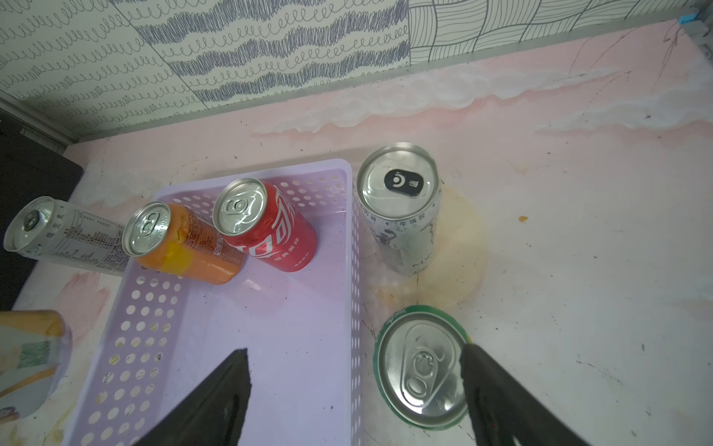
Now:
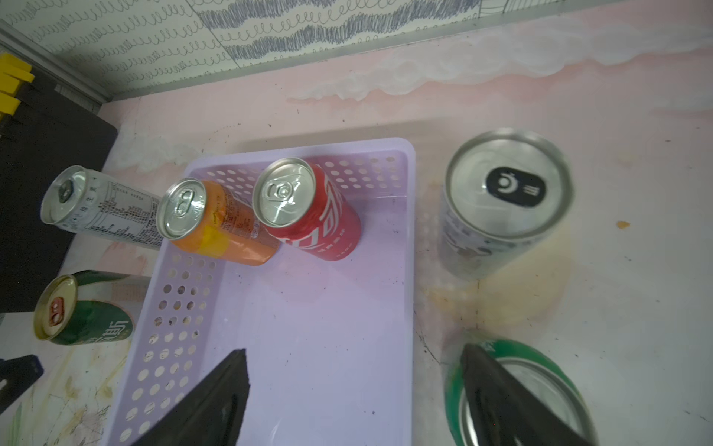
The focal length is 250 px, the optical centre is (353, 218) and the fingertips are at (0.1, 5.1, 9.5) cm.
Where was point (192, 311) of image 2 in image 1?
[155, 332]
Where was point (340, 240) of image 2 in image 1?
[295, 249]
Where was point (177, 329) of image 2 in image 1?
[139, 350]
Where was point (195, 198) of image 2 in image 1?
[160, 219]
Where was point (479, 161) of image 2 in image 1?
[381, 167]
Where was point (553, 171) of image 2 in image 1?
[427, 167]
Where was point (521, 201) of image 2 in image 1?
[408, 191]
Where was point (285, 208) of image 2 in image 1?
[242, 219]
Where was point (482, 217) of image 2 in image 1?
[383, 206]
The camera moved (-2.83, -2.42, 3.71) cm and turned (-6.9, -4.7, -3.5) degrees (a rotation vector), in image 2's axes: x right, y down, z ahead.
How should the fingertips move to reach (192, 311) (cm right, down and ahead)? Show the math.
Match in image 1: (155, 332)
Lens distortion: small
Without the rotation = (155, 332) rotated by (6.9, 4.7, 3.5) degrees = (189, 282)
Disparity in y = 282 − 311 = -29 px
Pixels from centre = 282 − 218 = 64 px
Depth = (focal length × move down − pixels from centre × move ahead) ÷ disparity = (250 × (-2.42) − 64 × 3.71) ÷ (-29) = (-605 − 237.44) ÷ (-29) = -842.44 ÷ (-29) = 29.0 cm
Right of the camera ≈ -18.7 cm
Down from the camera ≈ 10.1 cm
Offset = (right, down, depth) − fingertips = (-18.7, 10.1, 29.0) − (0.1, 5.1, 9.5) = (-18.8, 5.0, 19.5) cm
Between the fingers? no
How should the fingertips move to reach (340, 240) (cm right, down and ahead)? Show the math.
Match in image 1: (295, 249)
Lens distortion: small
Without the rotation = (295, 249) rotated by (6.9, 4.7, 3.5) degrees = (316, 216)
Disparity in x = 316 − 340 = -24 px
Pixels from centre = 316 − 353 = -37 px
Depth = (focal length × move right − pixels from centre × move ahead) ÷ disparity = (250 × (-2.83) − (-37) × 3.71) ÷ (-24) = (-707.5 − (-137.27)) ÷ (-24) = -570.23 ÷ (-24) = 23.8 cm
Right of the camera = (x − centre x) × depth ÷ focal length = (340 − 353) × 23.8 ÷ 250 = -1.2 cm
Down from the camera = (y − centre y) × depth ÷ focal length = (240 − 218) × 23.8 ÷ 250 = 2.1 cm
Offset = (right, down, depth) − fingertips = (-1.2, 2.1, 23.8) − (0.1, 5.1, 9.5) = (-1.3, -3.0, 14.3) cm
Between the fingers? no
